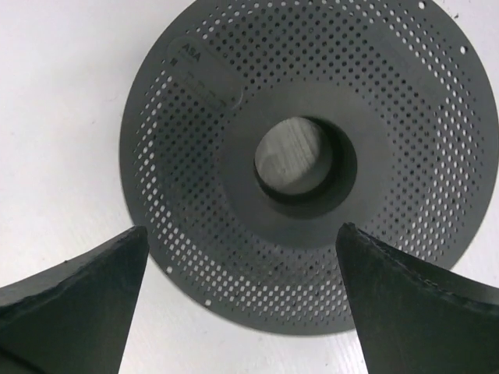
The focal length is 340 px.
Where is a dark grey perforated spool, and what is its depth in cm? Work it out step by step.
Position in the image: (362, 65)
Edge pixels: (121, 167), (496, 167)
Size in the image = 496 - 121 = 375 px
Real size: about 19.5 cm
Distance from the camera = focal length * real size / size in the image = 340 * 19.5 / 375 = 17.7 cm
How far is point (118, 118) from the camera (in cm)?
24.4
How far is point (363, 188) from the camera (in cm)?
17.6
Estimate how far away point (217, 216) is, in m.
0.183
